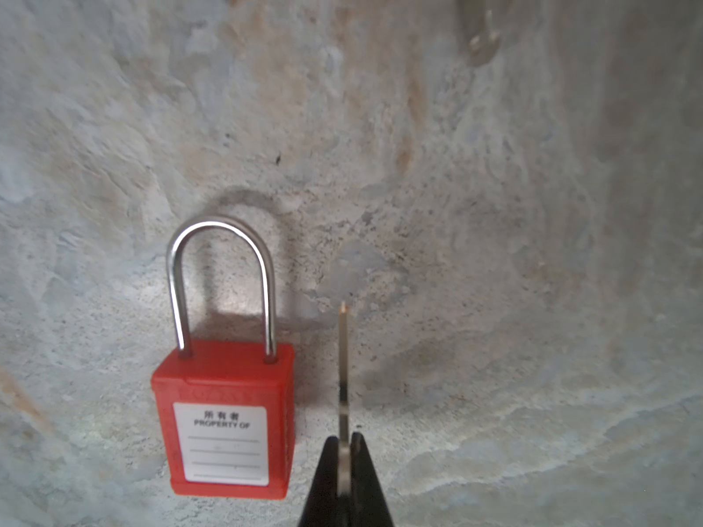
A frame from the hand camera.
What's the z-distance of the spot at (593,94) from the camera in centimetres? A rough figure will do.
The camera's distance to the spot at (593,94) comes out to 8 cm.
If I'm looking through this camera, how far away is the red padlock at (227,411) in centimetres? A rough figure will do.
The distance from the camera to the red padlock at (227,411) is 8 cm.
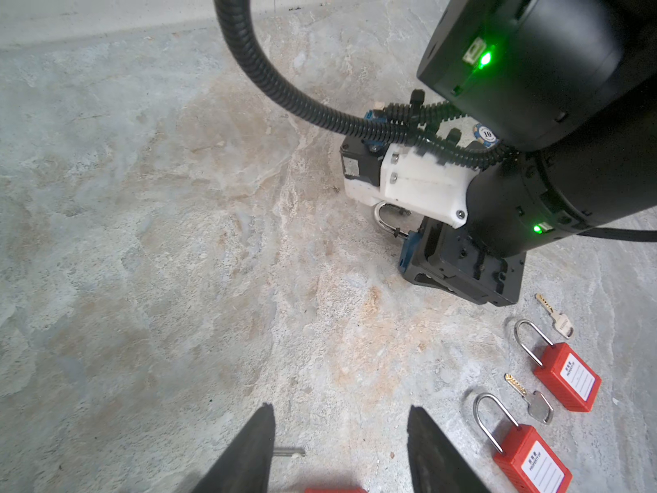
What's the z-distance of the worktop at (130,256) from the camera in centimetres? A rough figure will do.
The camera's distance to the worktop at (130,256) comes out to 24 cm.
If I'm looking through this camera, how far away is the spot at (188,391) in centimetres? A rough figure will do.
The distance from the camera to the spot at (188,391) is 20 cm.
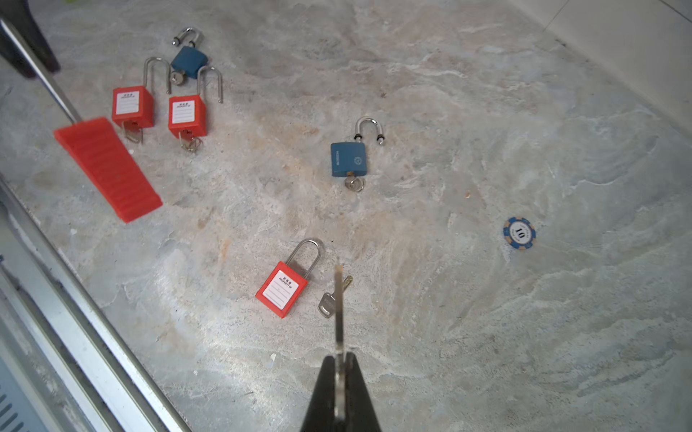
What's the z-distance of the poker chip at (519,233) from the camera in centimetres? A rough figure will do.
The camera's distance to the poker chip at (519,233) comes out to 31 cm.
If I'm looking through this camera, how far away is the loose key at (326,304) in centimetres? A rough figure will do.
The distance from the camera to the loose key at (326,304) is 28 cm.
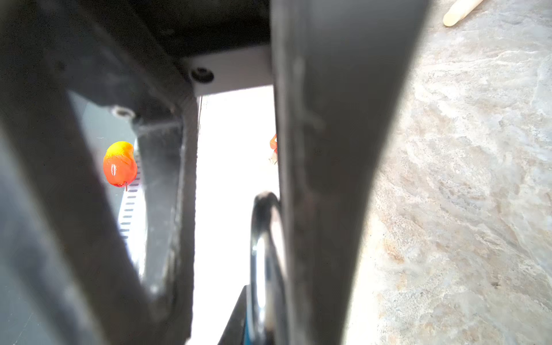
What's the z-distance of the spot at (269,136) from the camera in centimetres? A rough figure will do.
The camera's distance to the spot at (269,136) comes out to 36 cm.
If I'm looking through this camera, how far away is the spot at (249,139) in centimetres? A rough figure will do.
The distance from the camera to the spot at (249,139) is 37 cm.
